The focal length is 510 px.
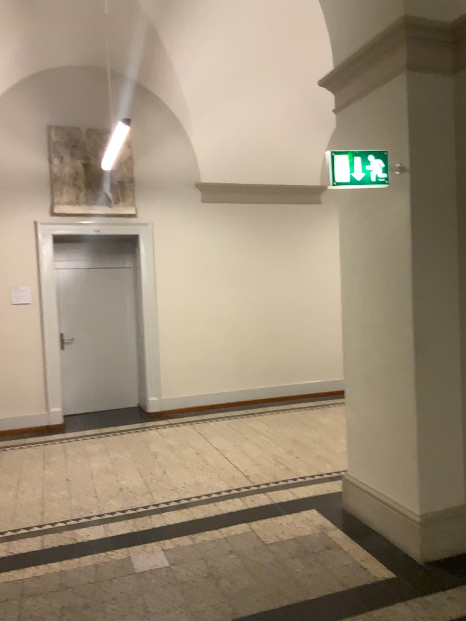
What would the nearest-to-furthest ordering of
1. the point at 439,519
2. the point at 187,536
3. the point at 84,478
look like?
the point at 439,519, the point at 187,536, the point at 84,478

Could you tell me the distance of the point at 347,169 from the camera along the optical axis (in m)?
2.89

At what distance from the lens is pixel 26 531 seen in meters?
3.44

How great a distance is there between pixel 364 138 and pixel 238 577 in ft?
8.94

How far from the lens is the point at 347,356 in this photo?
11.9ft

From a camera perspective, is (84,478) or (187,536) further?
(84,478)

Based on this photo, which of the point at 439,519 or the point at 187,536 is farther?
the point at 187,536

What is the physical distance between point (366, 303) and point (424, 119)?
1151 millimetres

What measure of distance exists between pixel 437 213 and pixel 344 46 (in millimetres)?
1338

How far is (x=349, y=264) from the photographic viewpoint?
11.7 feet

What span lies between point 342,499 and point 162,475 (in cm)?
149

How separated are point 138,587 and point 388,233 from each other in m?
2.44

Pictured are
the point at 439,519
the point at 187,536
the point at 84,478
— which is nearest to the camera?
the point at 439,519

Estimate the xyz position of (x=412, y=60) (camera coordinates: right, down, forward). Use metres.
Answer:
(1.02, -1.37, 2.89)

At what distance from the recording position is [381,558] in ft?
9.70

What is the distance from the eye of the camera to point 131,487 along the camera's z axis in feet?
13.4

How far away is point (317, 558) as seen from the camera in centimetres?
298

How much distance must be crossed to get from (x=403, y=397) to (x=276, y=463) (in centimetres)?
180

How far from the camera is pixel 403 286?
3.04m

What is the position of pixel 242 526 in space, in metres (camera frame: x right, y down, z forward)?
(0.07, 1.49, 3.44)

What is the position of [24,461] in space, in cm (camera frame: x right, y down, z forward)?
(-191, 145, 474)

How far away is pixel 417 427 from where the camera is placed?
294cm
